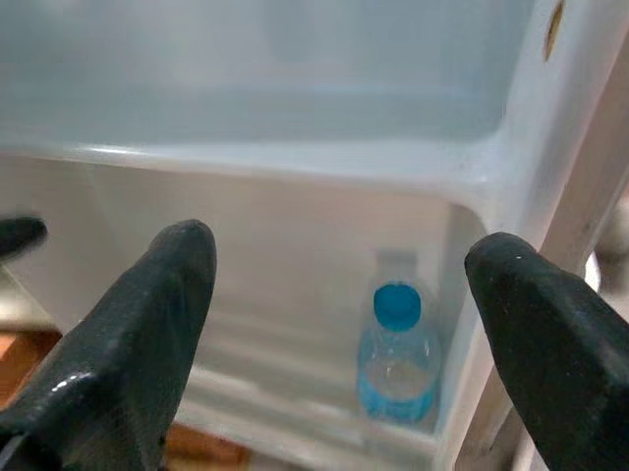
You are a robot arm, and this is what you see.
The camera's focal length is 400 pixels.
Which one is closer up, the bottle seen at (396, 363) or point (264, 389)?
Going with the bottle seen at (396, 363).
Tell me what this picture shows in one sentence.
Two dark gripper fingers reach toward a white, open compartment with a small clear bottle with a blue cap standing inside.
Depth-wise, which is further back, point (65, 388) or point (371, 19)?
Looks like point (371, 19).
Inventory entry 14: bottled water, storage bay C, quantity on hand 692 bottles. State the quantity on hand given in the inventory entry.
The quantity on hand is 692 bottles.
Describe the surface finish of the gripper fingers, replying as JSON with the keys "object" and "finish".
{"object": "gripper fingers", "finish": "dark and slightly shiny"}
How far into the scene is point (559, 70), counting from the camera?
10.6 cm from the camera.
